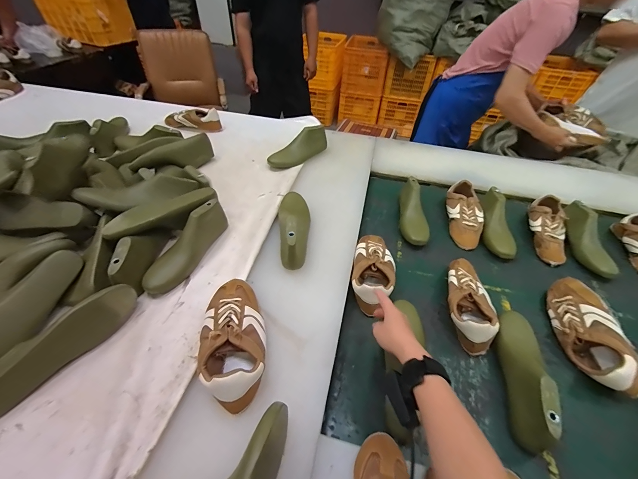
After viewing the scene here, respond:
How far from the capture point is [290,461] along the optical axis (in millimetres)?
419

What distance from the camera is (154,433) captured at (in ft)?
1.399

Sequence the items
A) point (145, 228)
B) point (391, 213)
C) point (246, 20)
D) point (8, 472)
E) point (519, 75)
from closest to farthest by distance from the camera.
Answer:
point (8, 472), point (145, 228), point (391, 213), point (519, 75), point (246, 20)

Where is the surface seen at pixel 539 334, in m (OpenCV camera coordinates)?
(0.506, 0.219, 0.637)

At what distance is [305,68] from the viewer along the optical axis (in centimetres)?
184.7

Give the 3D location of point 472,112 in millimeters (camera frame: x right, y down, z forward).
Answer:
(691, -571, 1249)

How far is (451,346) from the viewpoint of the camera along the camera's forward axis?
609 mm

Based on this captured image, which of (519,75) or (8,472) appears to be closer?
(8,472)

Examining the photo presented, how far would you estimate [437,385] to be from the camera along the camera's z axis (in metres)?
0.342

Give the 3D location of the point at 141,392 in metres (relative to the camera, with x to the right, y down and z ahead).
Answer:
(-0.298, 0.256, 0.466)

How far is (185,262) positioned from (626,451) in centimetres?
91.5

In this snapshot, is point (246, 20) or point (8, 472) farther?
point (246, 20)

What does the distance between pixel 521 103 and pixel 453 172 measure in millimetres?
371

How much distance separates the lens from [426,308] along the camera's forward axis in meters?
0.665

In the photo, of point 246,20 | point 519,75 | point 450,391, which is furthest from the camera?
point 246,20

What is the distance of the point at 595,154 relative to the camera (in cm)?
130.4

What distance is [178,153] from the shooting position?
2.911 ft

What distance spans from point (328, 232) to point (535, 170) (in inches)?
32.87

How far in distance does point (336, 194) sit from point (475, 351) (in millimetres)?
564

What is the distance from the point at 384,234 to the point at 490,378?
438 millimetres

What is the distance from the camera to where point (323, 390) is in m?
0.491

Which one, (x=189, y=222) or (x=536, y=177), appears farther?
(x=536, y=177)

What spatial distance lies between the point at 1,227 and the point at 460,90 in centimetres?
156.1
